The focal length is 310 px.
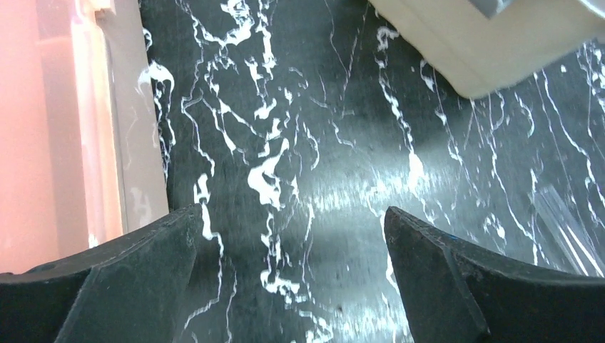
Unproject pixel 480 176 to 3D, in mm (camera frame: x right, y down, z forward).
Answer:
(154, 2, 257)

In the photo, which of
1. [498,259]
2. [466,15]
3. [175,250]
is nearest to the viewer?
[498,259]

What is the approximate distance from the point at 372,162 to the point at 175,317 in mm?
190

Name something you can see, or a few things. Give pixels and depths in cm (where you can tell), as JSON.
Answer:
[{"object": "beige bin", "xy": [492, 50], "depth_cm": 20.3}, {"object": "pink box", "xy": [36, 128]}]

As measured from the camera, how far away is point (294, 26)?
0.282 metres

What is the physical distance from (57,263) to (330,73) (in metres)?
0.244

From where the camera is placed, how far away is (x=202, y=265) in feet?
0.797

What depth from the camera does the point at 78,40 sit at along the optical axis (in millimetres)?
151

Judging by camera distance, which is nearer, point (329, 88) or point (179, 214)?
point (179, 214)

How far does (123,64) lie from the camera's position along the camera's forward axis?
20.8cm

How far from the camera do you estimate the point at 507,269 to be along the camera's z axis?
0.072m

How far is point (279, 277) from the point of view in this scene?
0.242 metres

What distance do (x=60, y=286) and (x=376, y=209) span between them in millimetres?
221

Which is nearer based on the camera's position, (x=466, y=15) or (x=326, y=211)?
(x=466, y=15)

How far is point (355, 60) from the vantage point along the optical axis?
0.276 m

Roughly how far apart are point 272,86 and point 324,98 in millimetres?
46

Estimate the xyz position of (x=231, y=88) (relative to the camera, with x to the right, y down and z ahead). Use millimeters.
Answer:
(-57, -75, 271)

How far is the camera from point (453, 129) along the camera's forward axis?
0.264 meters
